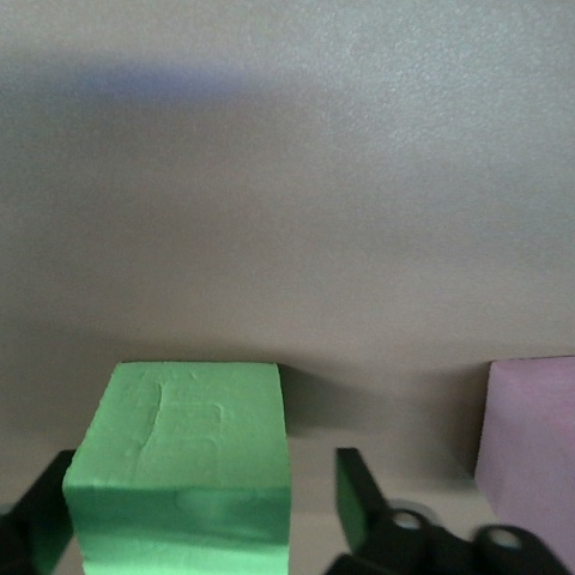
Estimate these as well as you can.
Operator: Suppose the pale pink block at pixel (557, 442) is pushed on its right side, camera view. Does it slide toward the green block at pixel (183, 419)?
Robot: Yes
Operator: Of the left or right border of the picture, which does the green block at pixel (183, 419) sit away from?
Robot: Right
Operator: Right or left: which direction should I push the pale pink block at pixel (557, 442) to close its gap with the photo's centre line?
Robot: Left
